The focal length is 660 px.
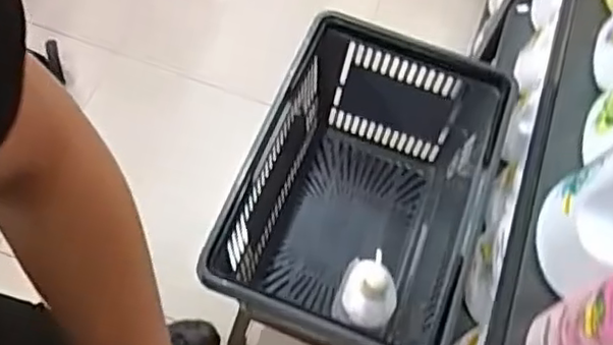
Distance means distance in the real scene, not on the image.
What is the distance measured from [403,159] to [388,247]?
0.179 metres

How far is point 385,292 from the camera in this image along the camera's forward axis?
869mm

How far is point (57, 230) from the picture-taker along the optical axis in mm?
408

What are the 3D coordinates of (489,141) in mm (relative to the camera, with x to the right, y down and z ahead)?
(295, -49, 1074)

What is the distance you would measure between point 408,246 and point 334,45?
0.364 metres

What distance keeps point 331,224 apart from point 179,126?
773mm

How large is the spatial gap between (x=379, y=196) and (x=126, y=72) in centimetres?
92.4

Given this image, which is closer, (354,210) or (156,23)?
(354,210)

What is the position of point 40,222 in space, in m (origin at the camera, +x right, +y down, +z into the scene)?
(-0.167, 0.031, 0.403)

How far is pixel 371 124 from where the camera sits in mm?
1175

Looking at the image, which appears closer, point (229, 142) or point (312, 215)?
point (312, 215)

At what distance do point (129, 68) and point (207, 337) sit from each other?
787 mm

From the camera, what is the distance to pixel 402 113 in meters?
1.124

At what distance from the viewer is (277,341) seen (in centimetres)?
141.7

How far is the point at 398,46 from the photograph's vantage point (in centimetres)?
103.1

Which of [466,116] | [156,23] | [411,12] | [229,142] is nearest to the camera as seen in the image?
[466,116]

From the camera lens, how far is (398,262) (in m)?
1.111

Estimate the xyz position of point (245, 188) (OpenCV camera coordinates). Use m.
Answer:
(-0.084, 0.023, 0.904)

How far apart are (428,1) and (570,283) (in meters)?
1.673

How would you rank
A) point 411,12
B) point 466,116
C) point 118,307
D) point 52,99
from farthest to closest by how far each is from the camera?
point 411,12 → point 466,116 → point 118,307 → point 52,99

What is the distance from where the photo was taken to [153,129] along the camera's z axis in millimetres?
1768

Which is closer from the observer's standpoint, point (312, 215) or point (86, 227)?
point (86, 227)

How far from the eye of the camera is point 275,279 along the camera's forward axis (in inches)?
42.84
